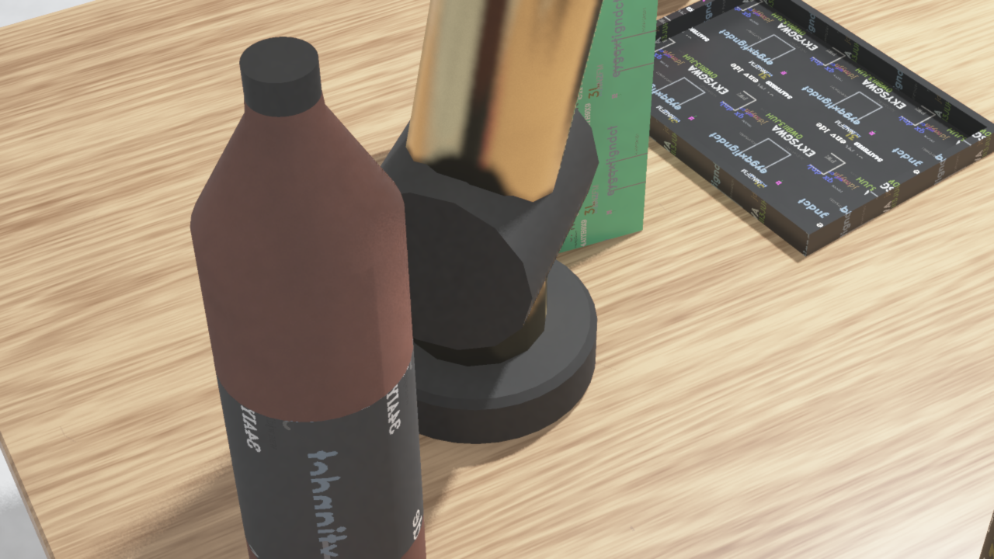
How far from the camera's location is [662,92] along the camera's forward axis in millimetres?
1132

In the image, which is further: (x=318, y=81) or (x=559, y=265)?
(x=559, y=265)

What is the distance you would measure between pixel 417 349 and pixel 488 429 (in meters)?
0.059

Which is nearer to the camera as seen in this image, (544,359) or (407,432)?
(407,432)

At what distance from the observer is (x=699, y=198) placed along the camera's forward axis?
1057 millimetres

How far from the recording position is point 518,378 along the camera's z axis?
898mm

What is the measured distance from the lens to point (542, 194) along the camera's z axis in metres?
0.838

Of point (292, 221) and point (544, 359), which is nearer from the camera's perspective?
point (292, 221)

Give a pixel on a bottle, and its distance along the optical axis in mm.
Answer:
(311, 324), 677 mm

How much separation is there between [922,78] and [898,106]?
24 millimetres

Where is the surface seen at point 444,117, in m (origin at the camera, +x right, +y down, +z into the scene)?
(-0.025, -0.076, 0.796)

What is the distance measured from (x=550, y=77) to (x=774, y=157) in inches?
13.60

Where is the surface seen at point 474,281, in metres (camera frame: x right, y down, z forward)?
(-0.011, 0.001, 0.835)

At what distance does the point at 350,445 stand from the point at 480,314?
14.0 centimetres

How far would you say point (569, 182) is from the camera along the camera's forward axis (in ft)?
2.838

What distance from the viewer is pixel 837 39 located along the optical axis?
1.161m

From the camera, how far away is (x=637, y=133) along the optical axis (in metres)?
0.979

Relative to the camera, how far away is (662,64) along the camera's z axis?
115.5 cm
